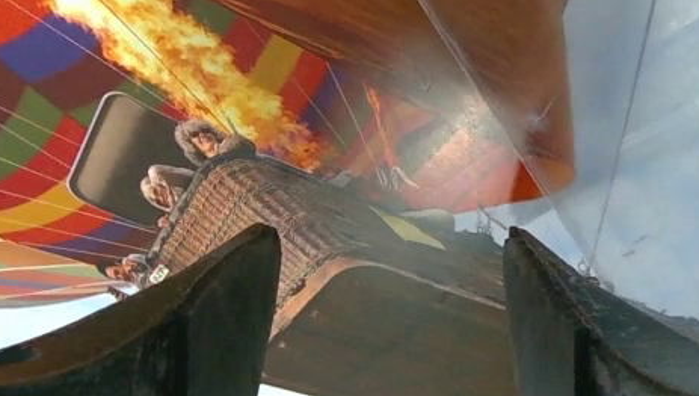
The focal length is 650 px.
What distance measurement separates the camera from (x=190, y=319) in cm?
9.5

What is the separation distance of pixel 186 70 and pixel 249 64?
1.5 centimetres

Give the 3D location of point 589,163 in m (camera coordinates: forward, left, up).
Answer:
(0.139, -0.053, 0.007)

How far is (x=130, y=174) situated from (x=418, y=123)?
7.8 centimetres

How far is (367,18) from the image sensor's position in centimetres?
12.9

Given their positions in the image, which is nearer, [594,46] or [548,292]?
[548,292]

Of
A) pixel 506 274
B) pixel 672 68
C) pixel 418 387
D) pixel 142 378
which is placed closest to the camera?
pixel 142 378

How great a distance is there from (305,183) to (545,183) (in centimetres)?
5.8

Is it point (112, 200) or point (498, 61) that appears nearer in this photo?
point (498, 61)

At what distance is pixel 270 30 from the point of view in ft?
0.444

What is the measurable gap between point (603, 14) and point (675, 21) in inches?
0.53

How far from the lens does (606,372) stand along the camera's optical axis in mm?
71

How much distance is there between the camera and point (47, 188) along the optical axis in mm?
183

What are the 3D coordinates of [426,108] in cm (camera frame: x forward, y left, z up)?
(13.9, -1.7, 1.9)

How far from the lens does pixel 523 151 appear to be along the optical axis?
0.141m

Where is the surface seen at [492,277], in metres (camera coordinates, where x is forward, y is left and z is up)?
(0.169, -0.038, -0.021)

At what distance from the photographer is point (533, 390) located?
111mm

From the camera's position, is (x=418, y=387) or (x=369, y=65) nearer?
(x=369, y=65)

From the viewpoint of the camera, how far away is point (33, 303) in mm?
222

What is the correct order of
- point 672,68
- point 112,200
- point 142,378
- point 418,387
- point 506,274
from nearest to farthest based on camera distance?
point 142,378
point 672,68
point 506,274
point 112,200
point 418,387

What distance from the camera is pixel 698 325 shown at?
6.44 inches

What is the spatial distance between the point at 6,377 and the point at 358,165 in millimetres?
96

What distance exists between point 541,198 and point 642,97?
0.034 metres
